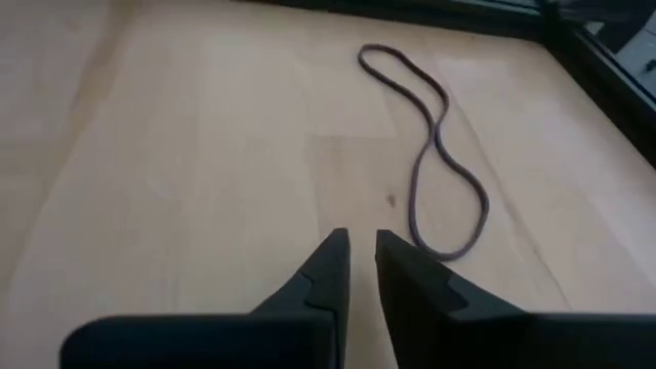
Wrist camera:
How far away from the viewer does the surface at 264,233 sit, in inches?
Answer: ~4.5 inches
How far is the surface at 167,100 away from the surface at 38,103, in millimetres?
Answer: ~44 millimetres
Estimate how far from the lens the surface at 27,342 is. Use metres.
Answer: ~0.081 metres
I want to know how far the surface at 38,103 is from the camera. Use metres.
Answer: ~0.122 metres
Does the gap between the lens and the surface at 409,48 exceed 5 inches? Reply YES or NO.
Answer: YES
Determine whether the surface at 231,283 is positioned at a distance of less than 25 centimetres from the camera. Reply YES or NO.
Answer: YES
